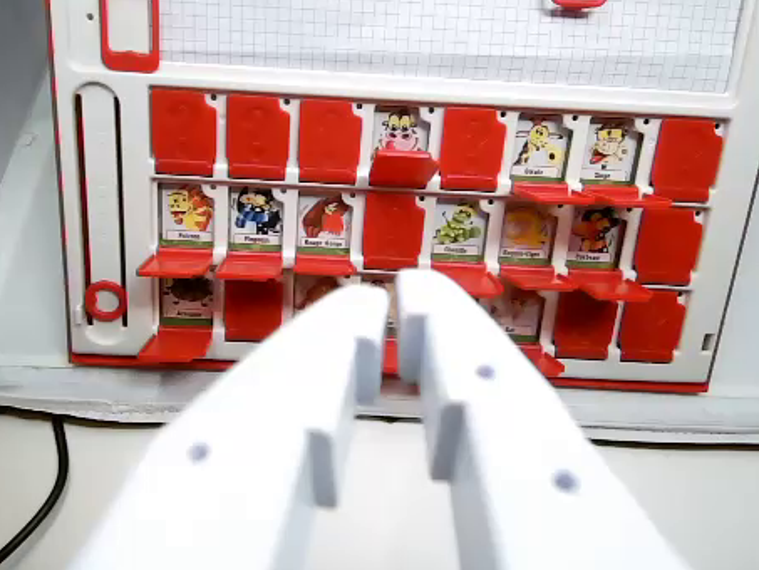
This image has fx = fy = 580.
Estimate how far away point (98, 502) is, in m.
0.266
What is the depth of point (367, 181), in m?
0.263
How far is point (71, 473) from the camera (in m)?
0.273
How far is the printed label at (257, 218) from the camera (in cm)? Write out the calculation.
True size: about 2.4 cm
Endpoints: (232, 217), (282, 220)
Size in pixels = sqrt((282 - 232)^2 + (220 - 217)^2) = 50 px
Distance = focal length * true size / size in pixels = 580 * 2.4 / 50 = 27.8 cm
